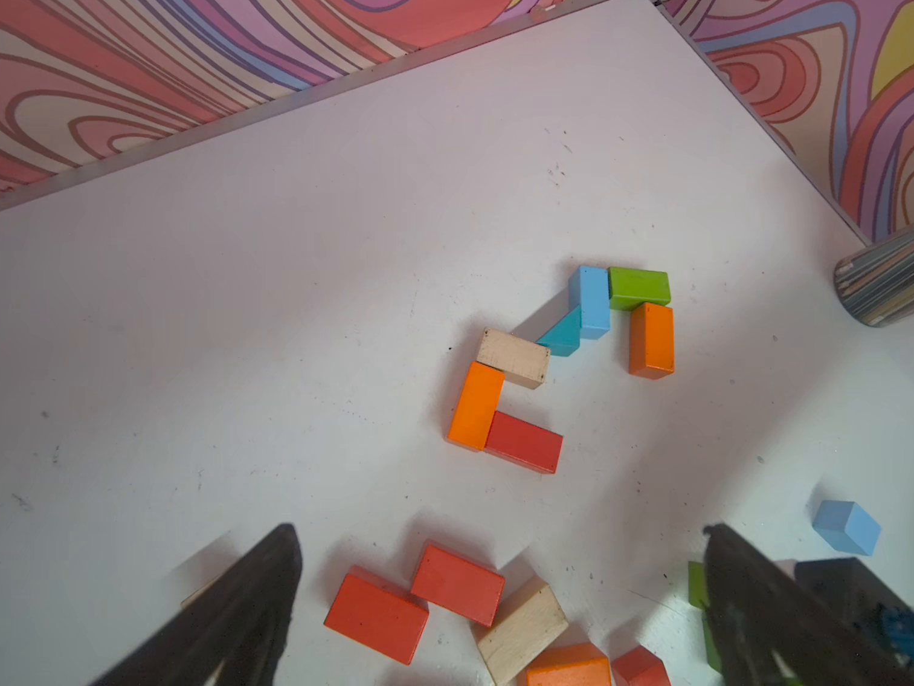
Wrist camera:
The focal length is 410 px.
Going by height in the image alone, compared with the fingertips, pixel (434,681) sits lower.
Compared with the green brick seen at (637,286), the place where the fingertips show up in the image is lower.
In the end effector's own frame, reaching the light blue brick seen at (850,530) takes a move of 30.0 centimeters to the right, 21.8 centimeters down and 16.6 centimeters forward.
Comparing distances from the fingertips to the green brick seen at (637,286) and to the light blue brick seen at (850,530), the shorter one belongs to the green brick.
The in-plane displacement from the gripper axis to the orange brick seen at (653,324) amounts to 14.3 centimeters to the right and 8.5 centimeters down.
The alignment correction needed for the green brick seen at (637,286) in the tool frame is 13.2 centimeters to the right and 6.0 centimeters down.
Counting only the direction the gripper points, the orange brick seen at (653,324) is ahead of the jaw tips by 26.4 centimeters.
